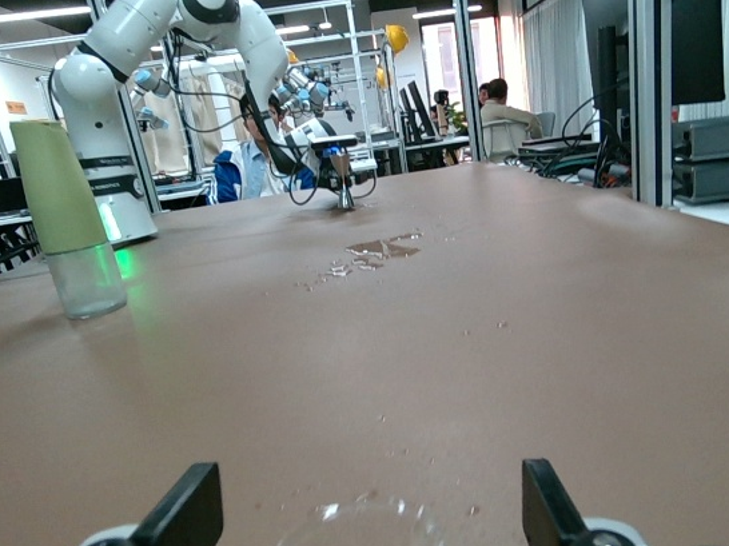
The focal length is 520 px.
Along whichever side is longest, how long is the bottle?
A. 9 inches
B. 2 inches
C. 6 inches
D. 4 inches
A
From this vantage point, how far off is the bottle?
A. 34 inches
B. 23 inches
C. 74 inches
D. 51 inches
B
